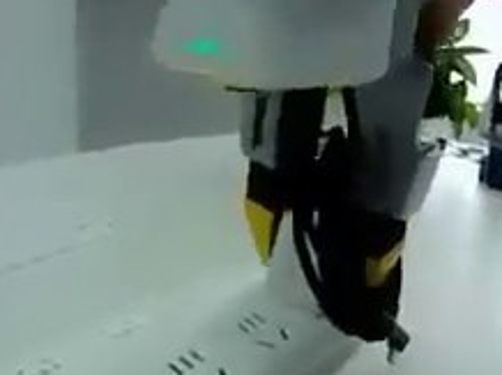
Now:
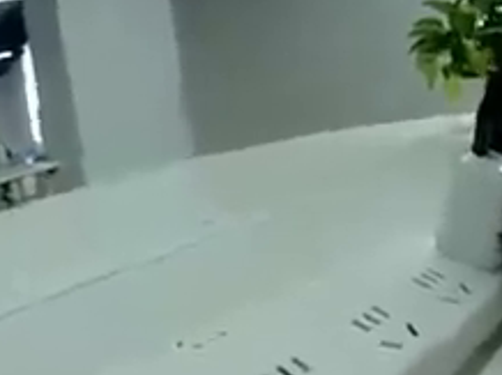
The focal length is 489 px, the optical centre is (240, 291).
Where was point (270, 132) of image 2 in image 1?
[158, 127]
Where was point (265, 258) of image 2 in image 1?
[117, 279]
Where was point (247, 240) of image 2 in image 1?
[104, 257]
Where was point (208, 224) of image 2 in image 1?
[71, 235]
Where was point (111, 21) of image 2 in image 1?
[17, 2]
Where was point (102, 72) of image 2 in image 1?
[0, 53]
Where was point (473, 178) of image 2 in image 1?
moved
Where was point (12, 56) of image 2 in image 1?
out of view
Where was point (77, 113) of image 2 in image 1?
out of view
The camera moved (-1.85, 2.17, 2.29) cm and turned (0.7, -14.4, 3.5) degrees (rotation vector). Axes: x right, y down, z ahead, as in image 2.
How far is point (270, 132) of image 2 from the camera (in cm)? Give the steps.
Match in image 1: (158, 127)
Lens distortion: too large to triangulate
Estimated depth ≈ 308.3 cm
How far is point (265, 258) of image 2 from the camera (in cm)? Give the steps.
Match in image 1: (117, 279)
Lens distortion: small
Without the rotation = (117, 279) rotated by (-0.7, 14.4, -3.5) degrees = (242, 289)
Disparity in y = 289 - 258 = 31 px
Pixels from centre = 289 - 291 = -2 px
Depth = (focal length × move down - pixels from centre × move ahead) / disparity = (489 × 2.17 - (-2) × 2.29) / 31 = (1061.13 - (-4.58)) / 31 = 1065.71 / 31 = 34.4 cm
